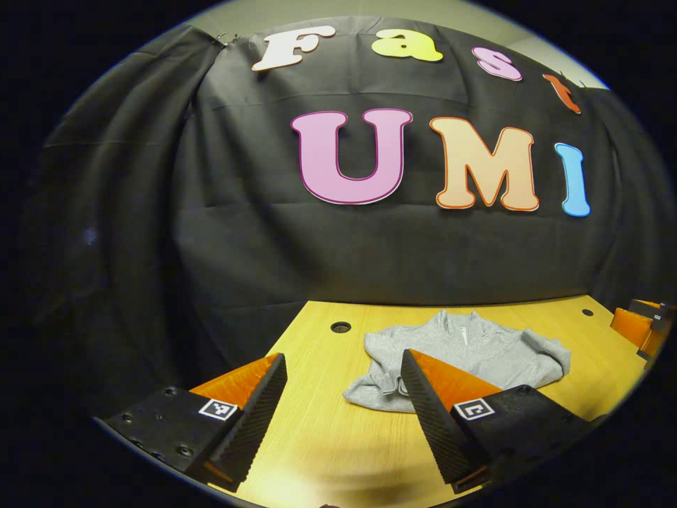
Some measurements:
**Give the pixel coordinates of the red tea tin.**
Red tea tin not visible

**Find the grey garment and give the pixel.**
(467, 351)

